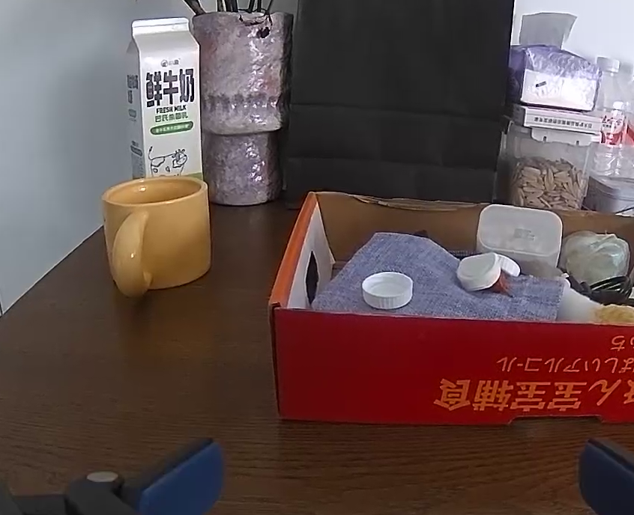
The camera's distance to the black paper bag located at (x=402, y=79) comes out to 25 inches.
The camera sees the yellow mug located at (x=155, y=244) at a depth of 18 inches.
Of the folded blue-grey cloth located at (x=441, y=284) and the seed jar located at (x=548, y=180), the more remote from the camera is the seed jar.
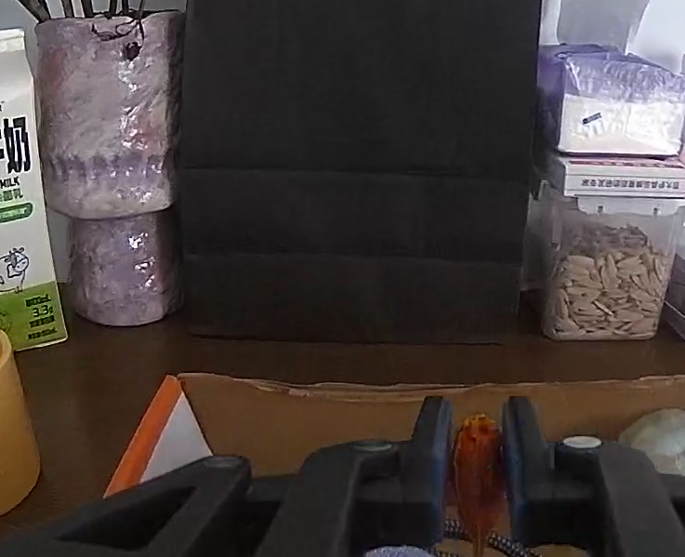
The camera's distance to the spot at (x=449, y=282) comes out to 20 inches.
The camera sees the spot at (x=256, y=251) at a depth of 20 inches.
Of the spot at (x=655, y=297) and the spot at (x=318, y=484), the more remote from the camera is the spot at (x=655, y=297).
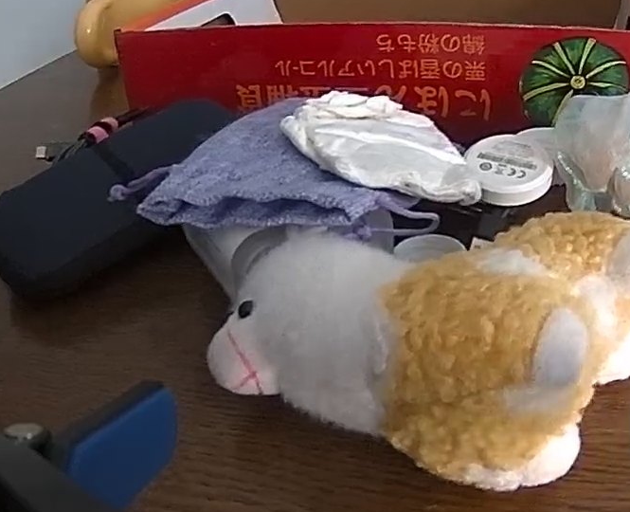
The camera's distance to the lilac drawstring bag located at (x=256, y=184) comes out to 10 inches.
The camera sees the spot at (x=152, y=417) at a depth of 5 inches.
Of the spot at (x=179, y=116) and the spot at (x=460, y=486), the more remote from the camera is the spot at (x=179, y=116).
